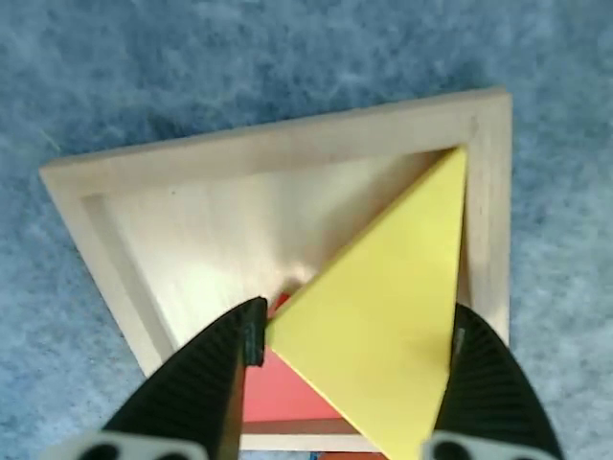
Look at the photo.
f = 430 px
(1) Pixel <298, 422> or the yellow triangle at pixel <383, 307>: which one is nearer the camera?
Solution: The yellow triangle at pixel <383, 307> is nearer the lens.
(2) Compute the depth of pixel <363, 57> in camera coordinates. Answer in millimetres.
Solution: It's roughly 99 millimetres from the lens.
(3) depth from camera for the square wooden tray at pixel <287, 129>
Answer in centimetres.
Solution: Depth: 10.3 centimetres.
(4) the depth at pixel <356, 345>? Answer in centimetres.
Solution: 11.1 centimetres from the camera.
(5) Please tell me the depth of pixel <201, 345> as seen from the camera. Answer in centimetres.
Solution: Approximately 9.8 centimetres.
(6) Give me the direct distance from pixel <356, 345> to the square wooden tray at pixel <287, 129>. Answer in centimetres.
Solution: They're about 5.7 centimetres apart.
